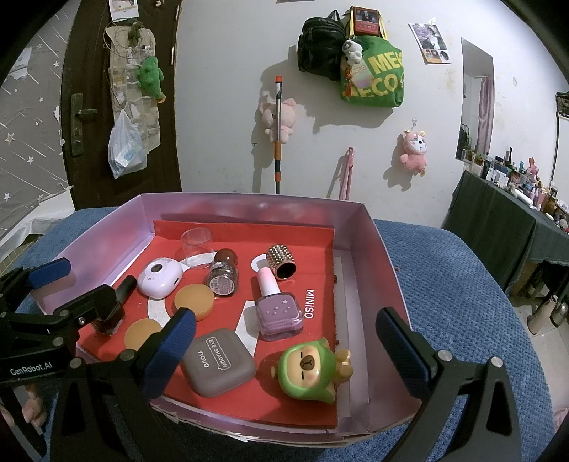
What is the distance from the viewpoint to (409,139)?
91.3 centimetres

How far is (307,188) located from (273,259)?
1091mm

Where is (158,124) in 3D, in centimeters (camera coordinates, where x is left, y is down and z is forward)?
(68.8, -66.2, 89.9)

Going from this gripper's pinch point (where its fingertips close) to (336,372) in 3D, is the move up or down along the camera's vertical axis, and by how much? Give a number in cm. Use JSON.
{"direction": "down", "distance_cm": 3.9}

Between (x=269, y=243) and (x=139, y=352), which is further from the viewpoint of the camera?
(x=269, y=243)

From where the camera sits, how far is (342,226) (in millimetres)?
254

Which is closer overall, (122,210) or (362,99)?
(122,210)

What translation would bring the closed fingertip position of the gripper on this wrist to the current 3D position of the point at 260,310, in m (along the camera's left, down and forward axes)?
(0.021, 0.015, 0.042)

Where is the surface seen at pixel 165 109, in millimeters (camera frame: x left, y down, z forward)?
(706, -817, 960)

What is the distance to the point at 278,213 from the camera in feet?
0.848

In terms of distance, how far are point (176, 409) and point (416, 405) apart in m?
0.144

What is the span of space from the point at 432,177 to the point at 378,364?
1.342 metres

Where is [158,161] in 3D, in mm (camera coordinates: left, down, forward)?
(735, -495, 1044)

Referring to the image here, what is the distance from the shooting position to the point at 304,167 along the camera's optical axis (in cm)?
117.3

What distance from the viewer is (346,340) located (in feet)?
0.549

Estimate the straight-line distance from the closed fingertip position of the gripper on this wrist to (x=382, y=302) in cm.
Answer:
7.0

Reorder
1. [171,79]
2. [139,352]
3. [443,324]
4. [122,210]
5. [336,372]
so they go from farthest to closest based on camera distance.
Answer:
[171,79], [122,210], [443,324], [336,372], [139,352]

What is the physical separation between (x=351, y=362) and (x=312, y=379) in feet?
0.184

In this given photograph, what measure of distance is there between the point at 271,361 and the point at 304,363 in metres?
0.043

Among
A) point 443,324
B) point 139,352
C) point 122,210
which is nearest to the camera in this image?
point 139,352

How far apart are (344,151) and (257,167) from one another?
50.7 centimetres

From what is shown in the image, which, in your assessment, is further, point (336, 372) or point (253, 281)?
point (253, 281)

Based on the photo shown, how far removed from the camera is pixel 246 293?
0.697 feet

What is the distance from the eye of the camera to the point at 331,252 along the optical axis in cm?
25.7

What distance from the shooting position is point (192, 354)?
133mm

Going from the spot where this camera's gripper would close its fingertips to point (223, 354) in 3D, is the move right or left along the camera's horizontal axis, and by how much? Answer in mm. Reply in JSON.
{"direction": "left", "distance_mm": 45}

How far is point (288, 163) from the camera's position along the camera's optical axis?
3.854 feet
